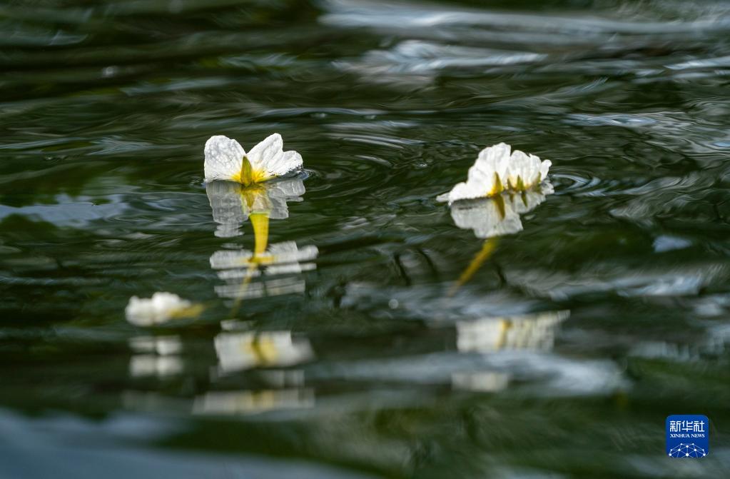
distance camera to the white flower seen at (x=499, y=173):
33.5 cm
more distant: the spot at (x=325, y=195) or the spot at (x=702, y=318):
the spot at (x=325, y=195)
depth of the flower petal seen at (x=274, y=158):
36.3 cm
greater camera distance (the spot at (x=1, y=215), the spot at (x=571, y=303)):
the spot at (x=1, y=215)
